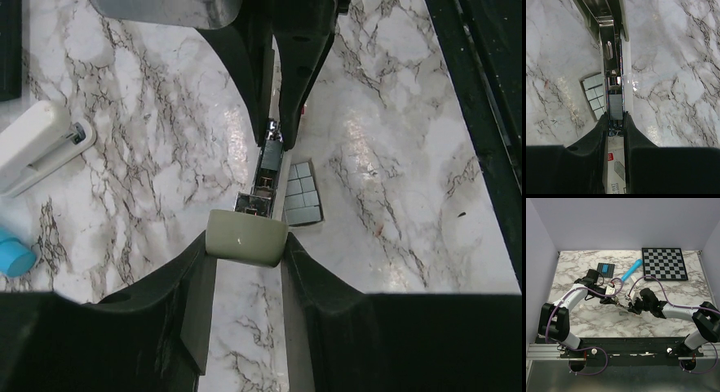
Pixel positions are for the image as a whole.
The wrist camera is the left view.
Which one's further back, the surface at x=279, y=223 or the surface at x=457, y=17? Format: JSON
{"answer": "surface at x=457, y=17"}
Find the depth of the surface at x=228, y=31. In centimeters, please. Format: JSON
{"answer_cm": 13.3}
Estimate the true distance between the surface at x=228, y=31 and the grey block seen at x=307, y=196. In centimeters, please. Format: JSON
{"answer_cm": 15.3}
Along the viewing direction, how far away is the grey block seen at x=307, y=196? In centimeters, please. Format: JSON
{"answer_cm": 26.1}
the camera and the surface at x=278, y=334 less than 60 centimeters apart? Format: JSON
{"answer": true}
